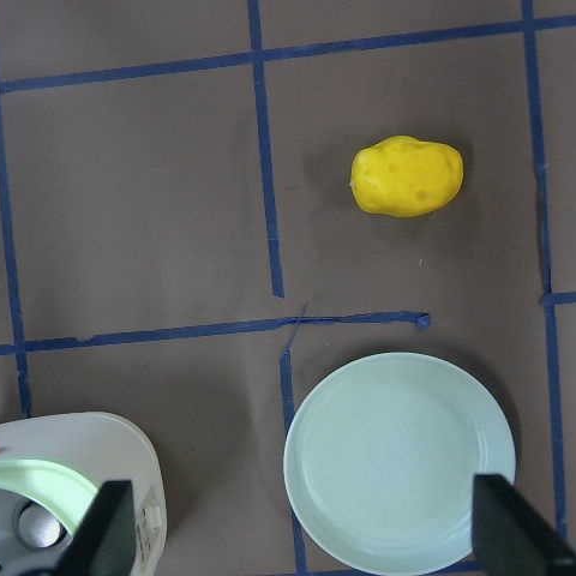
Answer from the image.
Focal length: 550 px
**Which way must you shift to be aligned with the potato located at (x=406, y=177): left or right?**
right

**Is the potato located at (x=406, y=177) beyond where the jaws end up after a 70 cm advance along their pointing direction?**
nope

